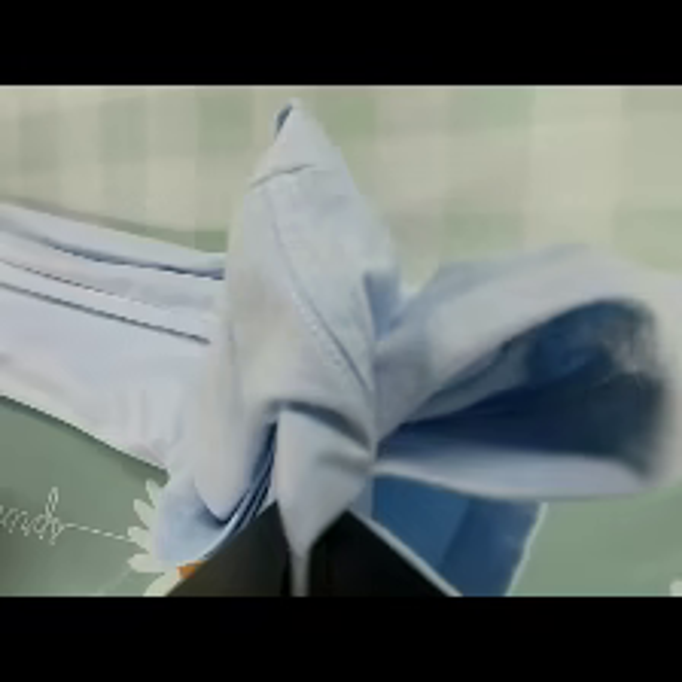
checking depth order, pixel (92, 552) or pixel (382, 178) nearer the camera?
pixel (382, 178)
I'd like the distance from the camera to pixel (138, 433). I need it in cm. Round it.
46
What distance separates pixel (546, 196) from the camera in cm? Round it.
32
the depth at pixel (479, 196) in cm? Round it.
34
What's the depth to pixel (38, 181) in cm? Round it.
49
